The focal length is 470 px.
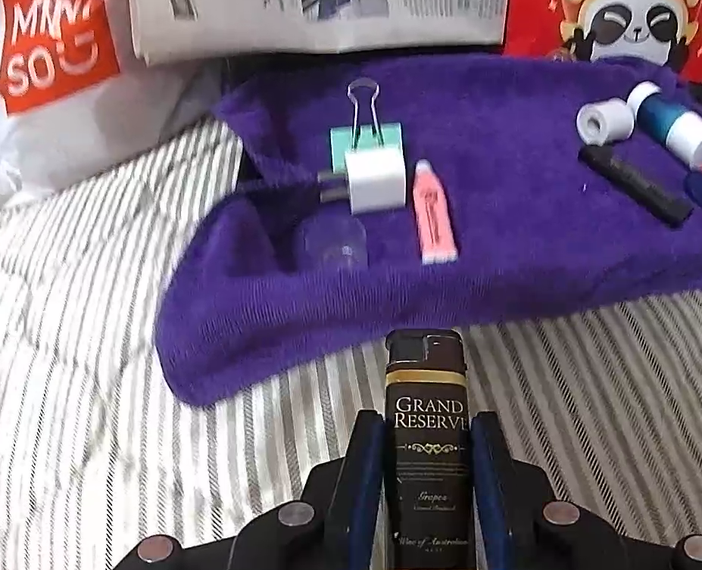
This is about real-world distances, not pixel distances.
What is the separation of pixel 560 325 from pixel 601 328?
0.067 ft

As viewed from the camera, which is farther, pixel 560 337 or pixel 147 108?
pixel 147 108

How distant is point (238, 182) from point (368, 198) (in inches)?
2.57

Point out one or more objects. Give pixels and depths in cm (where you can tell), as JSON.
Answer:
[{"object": "white plug adapter", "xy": [375, 179], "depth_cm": 22.4}, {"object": "pink tube", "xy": [435, 213], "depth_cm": 21.9}, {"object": "teal binder clip", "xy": [367, 134], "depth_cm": 25.9}, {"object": "purple terry towel", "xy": [510, 251]}]

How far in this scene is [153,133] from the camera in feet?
1.01

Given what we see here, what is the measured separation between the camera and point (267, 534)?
0.241 feet

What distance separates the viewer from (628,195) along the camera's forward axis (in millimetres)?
240

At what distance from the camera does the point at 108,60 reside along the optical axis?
230mm

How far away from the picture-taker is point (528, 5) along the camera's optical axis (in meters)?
0.29

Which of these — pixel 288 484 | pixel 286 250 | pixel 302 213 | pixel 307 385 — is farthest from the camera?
pixel 302 213

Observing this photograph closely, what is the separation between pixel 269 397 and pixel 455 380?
87mm

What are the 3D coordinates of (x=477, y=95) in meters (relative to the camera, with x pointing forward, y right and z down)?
(0.308, 0.087, -0.139)

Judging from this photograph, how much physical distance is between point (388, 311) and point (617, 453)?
10.6 centimetres

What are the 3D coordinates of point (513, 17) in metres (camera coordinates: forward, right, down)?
(0.297, 0.115, -0.207)

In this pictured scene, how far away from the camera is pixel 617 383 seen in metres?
0.17

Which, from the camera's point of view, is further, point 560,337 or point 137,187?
point 137,187

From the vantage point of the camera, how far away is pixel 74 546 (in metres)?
0.14

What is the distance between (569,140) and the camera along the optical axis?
0.923ft
